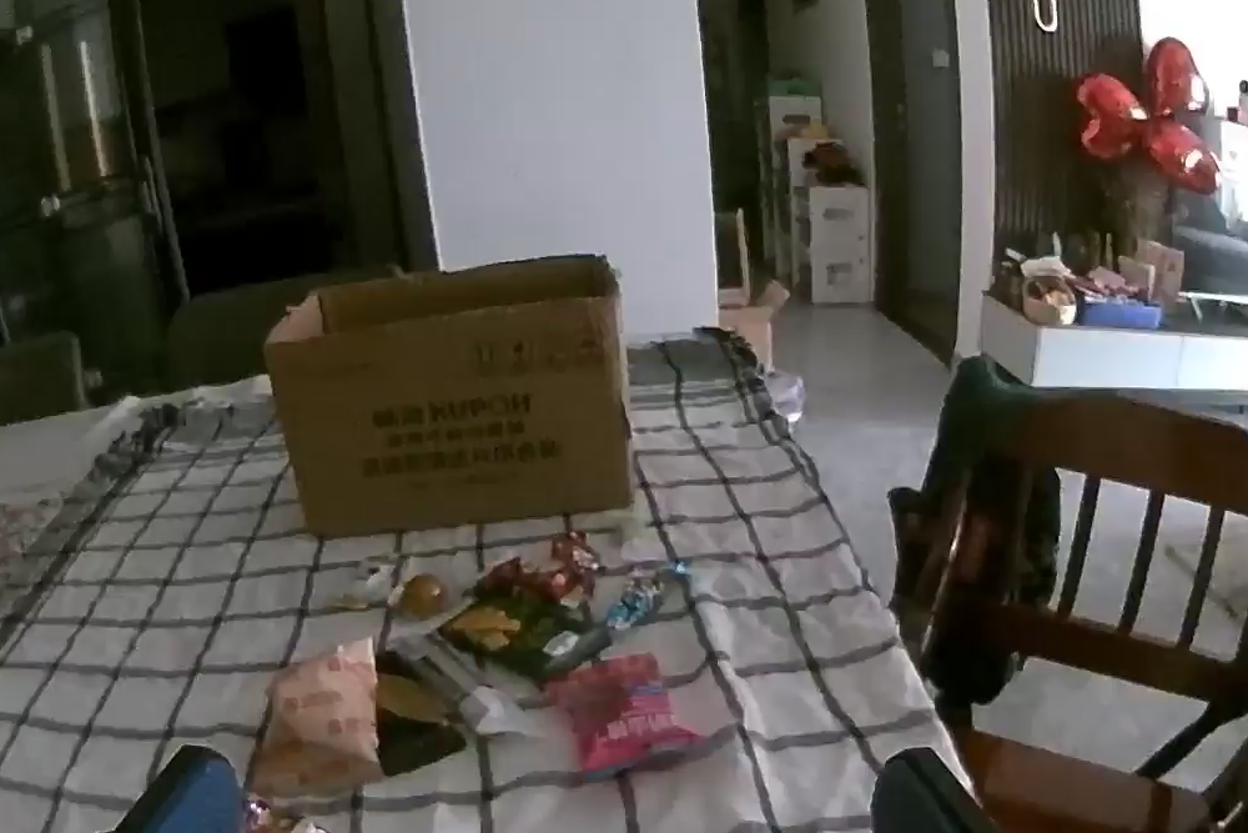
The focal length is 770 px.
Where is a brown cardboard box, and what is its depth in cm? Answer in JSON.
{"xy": [437, 397], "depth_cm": 49.0}
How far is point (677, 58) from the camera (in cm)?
138.2
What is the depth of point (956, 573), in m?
0.56
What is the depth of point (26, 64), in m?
1.42
